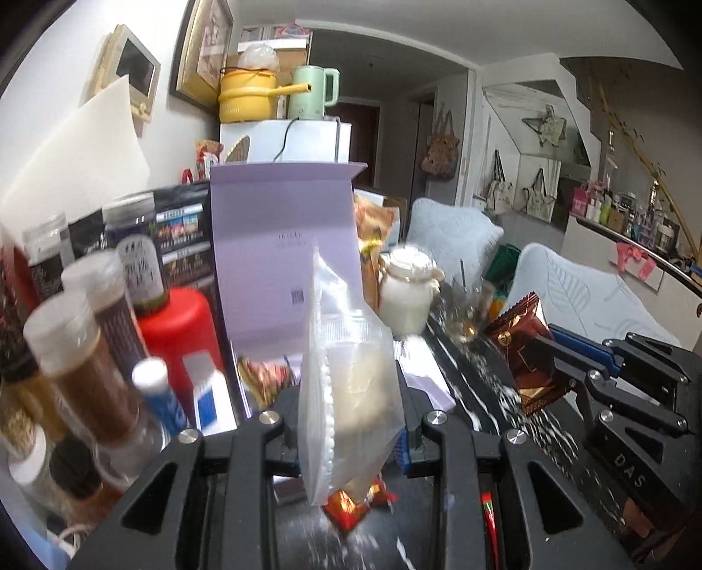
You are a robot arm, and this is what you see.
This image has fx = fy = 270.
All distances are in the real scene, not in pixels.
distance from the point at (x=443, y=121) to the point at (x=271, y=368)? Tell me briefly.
They're about 2546mm apart.
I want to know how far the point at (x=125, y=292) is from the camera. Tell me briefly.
Estimated at 160mm.
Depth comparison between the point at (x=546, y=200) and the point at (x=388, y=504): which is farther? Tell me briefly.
The point at (x=546, y=200) is deeper.
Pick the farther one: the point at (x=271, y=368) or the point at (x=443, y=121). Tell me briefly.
The point at (x=443, y=121) lies farther out.
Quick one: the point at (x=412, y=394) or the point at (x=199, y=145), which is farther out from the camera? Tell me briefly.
That would be the point at (x=199, y=145).
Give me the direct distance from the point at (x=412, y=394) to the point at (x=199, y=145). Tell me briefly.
About 836mm.
